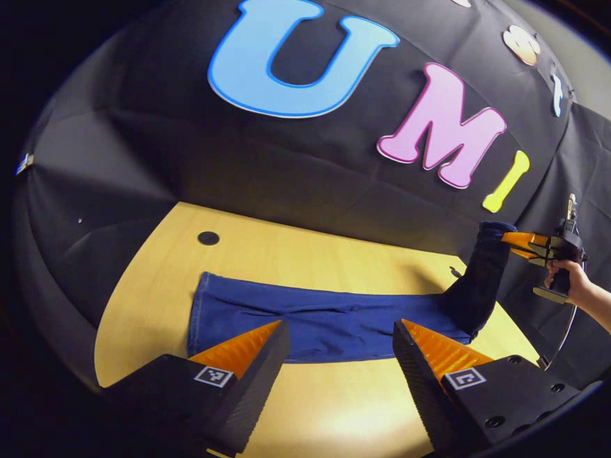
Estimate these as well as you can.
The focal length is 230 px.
Between the spot at pixel (484, 305) and the spot at pixel (329, 224), the more distant from the lens is the spot at pixel (329, 224).
From the spot at pixel (381, 353) to the spot at pixel (429, 103) it is 23.8 inches.
From the lens, the spot at pixel (381, 353) is about 13.0 inches away.
